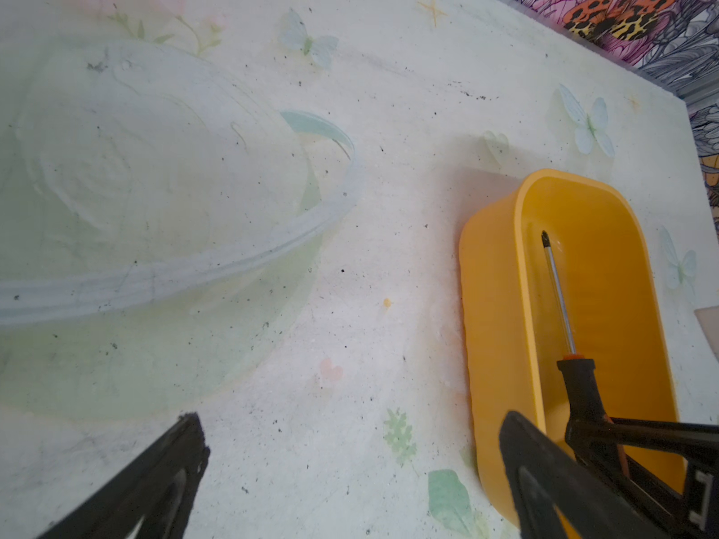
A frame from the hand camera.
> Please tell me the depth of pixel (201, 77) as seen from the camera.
Approximately 18.6 cm
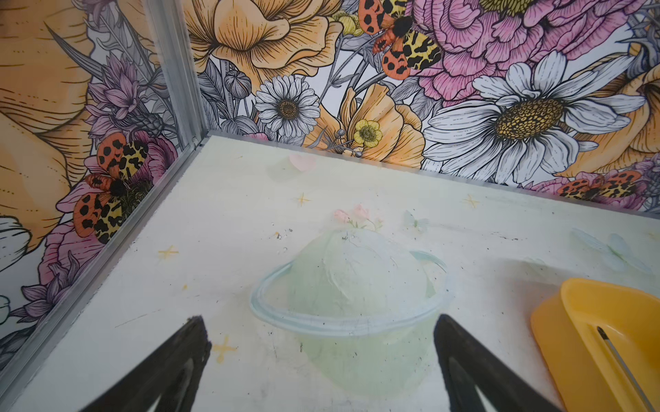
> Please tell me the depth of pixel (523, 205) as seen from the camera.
Approximately 46.8 cm
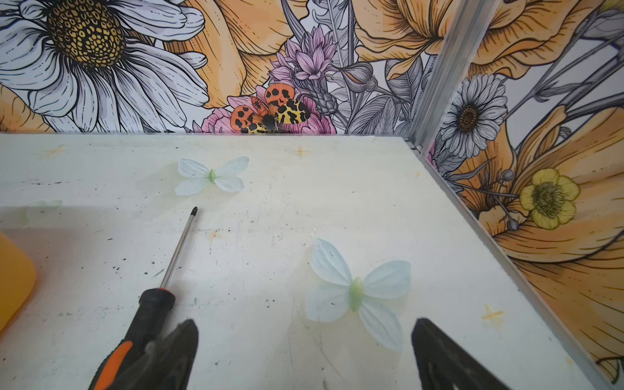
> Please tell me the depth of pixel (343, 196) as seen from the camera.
Approximately 29.6 cm
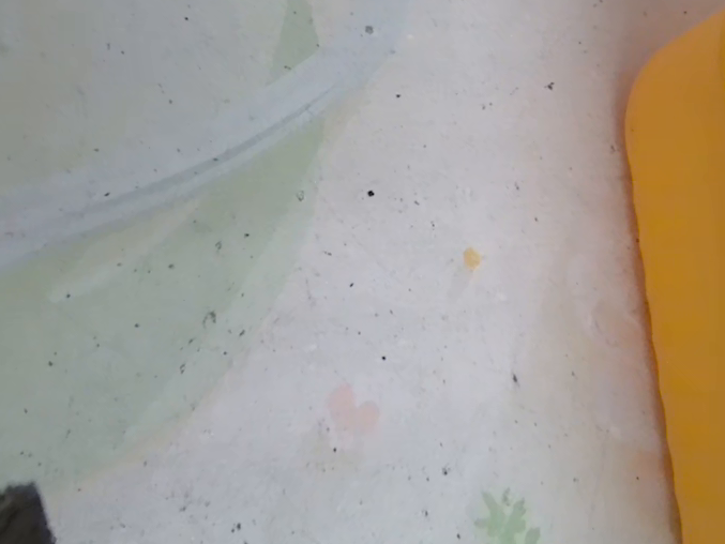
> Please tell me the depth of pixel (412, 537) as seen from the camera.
Approximately 22.9 cm
